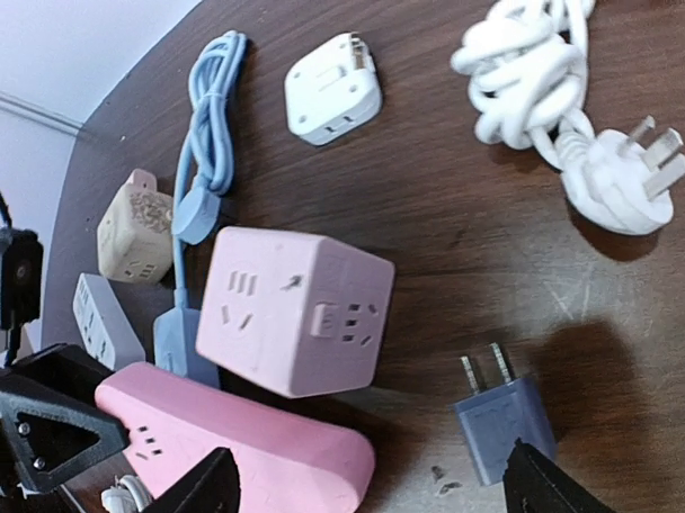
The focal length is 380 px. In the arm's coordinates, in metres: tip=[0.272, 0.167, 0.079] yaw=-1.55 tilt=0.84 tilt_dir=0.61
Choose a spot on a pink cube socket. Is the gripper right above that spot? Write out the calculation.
Pink cube socket: pixel (295, 309)
Spot straight below the gripper: (458, 429)
Error right in the image ≈ -0.035 m
Error up in the image ≈ 0.049 m
Image right, in the arm's axes = (cos(yaw), sin(yaw)) = (cos(-1.55), sin(-1.55)) = (0.021, -1.000)
Image up, in the arm's axes = (-sin(yaw), cos(yaw)) = (1.000, 0.021)
Move = error right × image right + error up × image up = -0.035 × (0.021, -1.000) + 0.049 × (1.000, 0.021) = (0.048, 0.036) m
Goal = tip + move = (0.272, 0.167) + (0.048, 0.036) = (0.320, 0.203) m
Distance to move = √(0.048² + 0.036²) = 0.060 m
Lined up (within 0.02 m)? 0.060 ≥ 0.02, so no
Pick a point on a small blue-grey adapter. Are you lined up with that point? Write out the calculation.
Small blue-grey adapter: pixel (505, 428)
Spot straight below the gripper: (458, 429)
Error right in the image ≈ 0.026 m
Error up in the image ≈ 0.006 m
Image right, in the arm's axes = (cos(yaw), sin(yaw)) = (cos(-1.55), sin(-1.55)) = (0.021, -1.000)
Image up, in the arm's axes = (-sin(yaw), cos(yaw)) = (1.000, 0.021)
Move = error right × image right + error up × image up = 0.026 × (0.021, -1.000) + 0.006 × (1.000, 0.021) = (0.007, -0.026) m
Goal = tip + move = (0.272, 0.167) + (0.007, -0.026) = (0.279, 0.141) m
Distance to move = √(0.007² + (-0.026)²) = 0.027 m
Lined up (within 0.02 m)? 0.027 ≥ 0.02, so no
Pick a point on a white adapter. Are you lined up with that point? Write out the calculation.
White adapter: pixel (330, 90)
Spot straight below the gripper: (458, 429)
Error right in the image ≈ -0.053 m
Error up in the image ≈ 0.179 m
Image right, in the arm's axes = (cos(yaw), sin(yaw)) = (cos(-1.55), sin(-1.55)) = (0.021, -1.000)
Image up, in the arm's axes = (-sin(yaw), cos(yaw)) = (1.000, 0.021)
Move = error right × image right + error up × image up = -0.053 × (0.021, -1.000) + 0.179 × (1.000, 0.021) = (0.178, 0.057) m
Goal = tip + move = (0.272, 0.167) + (0.178, 0.057) = (0.450, 0.224) m
Distance to move = √(0.178² + 0.057²) = 0.187 m
Lined up (within 0.02 m)? 0.187 ≥ 0.02, so no
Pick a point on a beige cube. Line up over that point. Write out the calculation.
Beige cube: pixel (135, 231)
Spot straight below the gripper: (458, 429)
Error right in the image ≈ -0.201 m
Error up in the image ≈ 0.116 m
Image right, in the arm's axes = (cos(yaw), sin(yaw)) = (cos(-1.55), sin(-1.55)) = (0.021, -1.000)
Image up, in the arm's axes = (-sin(yaw), cos(yaw)) = (1.000, 0.021)
Move = error right × image right + error up × image up = -0.201 × (0.021, -1.000) + 0.116 × (1.000, 0.021) = (0.112, 0.203) m
Goal = tip + move = (0.272, 0.167) + (0.112, 0.203) = (0.384, 0.370) m
Distance to move = √(0.112² + 0.203²) = 0.232 m
Lined up already (within 0.02 m)? 0.232 ≥ 0.02, so no
